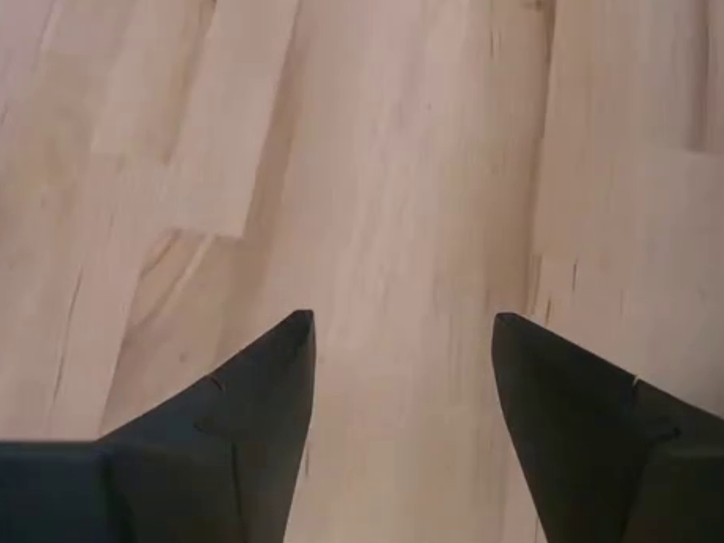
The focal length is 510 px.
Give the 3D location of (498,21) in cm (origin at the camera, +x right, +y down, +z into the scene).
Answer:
(7.3, -13.4, 27.1)

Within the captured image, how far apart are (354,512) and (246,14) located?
260 millimetres

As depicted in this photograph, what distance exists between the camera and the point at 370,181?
0.254 m

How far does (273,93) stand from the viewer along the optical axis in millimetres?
269

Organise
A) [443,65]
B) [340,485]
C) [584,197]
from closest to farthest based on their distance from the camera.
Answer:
[340,485] < [584,197] < [443,65]

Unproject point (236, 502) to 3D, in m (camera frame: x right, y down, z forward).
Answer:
(-0.015, 0.027, 0.060)

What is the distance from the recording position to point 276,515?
0.078m

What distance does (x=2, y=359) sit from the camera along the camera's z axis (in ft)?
0.799

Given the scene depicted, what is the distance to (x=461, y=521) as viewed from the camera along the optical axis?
0.709 ft

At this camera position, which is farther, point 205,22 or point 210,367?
point 205,22

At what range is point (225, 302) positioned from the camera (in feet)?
0.800

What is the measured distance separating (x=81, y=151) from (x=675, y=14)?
1.054ft

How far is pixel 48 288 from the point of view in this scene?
25.0cm

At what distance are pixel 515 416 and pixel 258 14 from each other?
265 mm

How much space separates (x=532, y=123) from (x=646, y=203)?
0.220 ft

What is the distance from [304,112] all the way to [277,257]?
0.078m

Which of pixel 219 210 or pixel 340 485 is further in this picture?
pixel 219 210

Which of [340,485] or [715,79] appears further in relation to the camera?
[715,79]

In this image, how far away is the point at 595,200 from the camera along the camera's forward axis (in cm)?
24.6

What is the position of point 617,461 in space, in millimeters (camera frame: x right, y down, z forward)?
(32, 24, 64)

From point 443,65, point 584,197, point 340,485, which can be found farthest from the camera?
point 443,65

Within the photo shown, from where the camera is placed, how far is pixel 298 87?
0.268 metres

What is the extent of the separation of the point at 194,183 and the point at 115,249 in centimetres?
5.1
